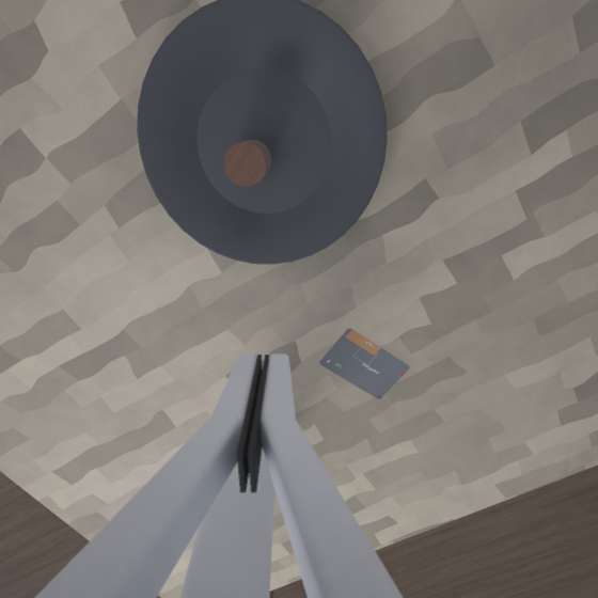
### I'd like the distance from the camera to the card at 364,363.
a) 412mm
b) 701mm
a

### I'm wondering how far the cylinder at 247,162 is from the card at 364,363.
a) 128mm
b) 244mm
c) 888mm
d) 465mm
b

### what is distance of the spot at 435,447 to the camera
a) 281mm
b) 172mm
c) 462mm
d) 105mm
c

### What depth does the camera see the plate at 276,103 at?
a) 307mm
b) 480mm
a

### The cylinder at 247,162 is how far from the camera?
a) 597mm
b) 273mm
c) 404mm
d) 884mm
b

### Estimate how far from the lens the spot at 528,208 is.
a) 558mm
b) 346mm
c) 900mm
d) 1450mm
b

### Please verify whether the lens is less than 600mm from the spot at 20,253.
a) No
b) Yes
b

